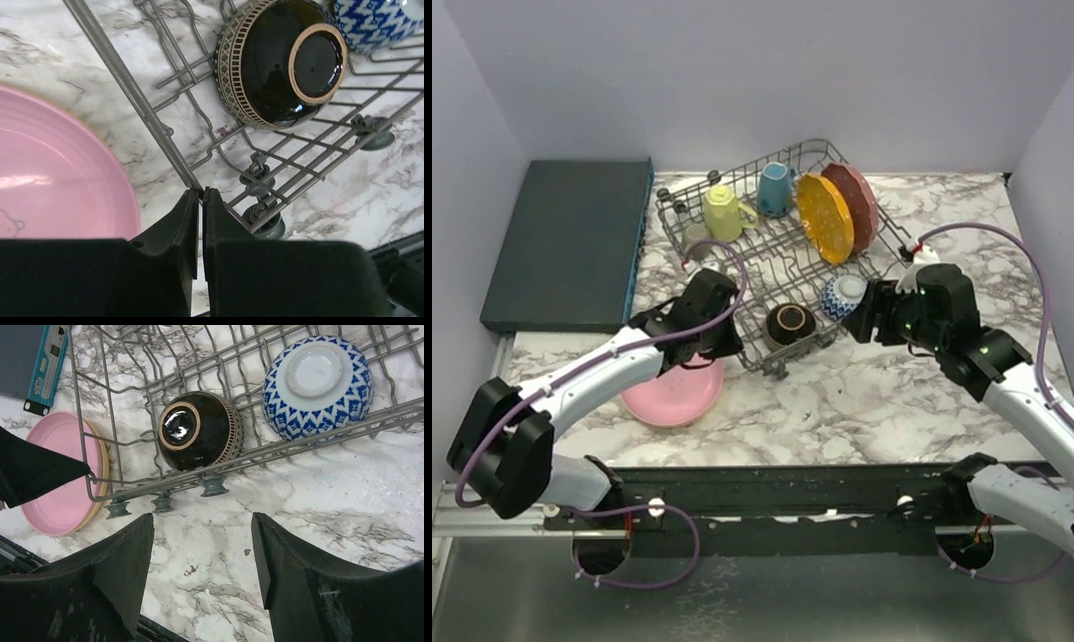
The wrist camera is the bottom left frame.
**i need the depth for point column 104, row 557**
0.086 m.

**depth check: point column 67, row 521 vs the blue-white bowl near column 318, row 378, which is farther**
Point column 67, row 521.

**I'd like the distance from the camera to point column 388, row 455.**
0.266 m.

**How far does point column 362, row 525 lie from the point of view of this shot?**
0.271 m.

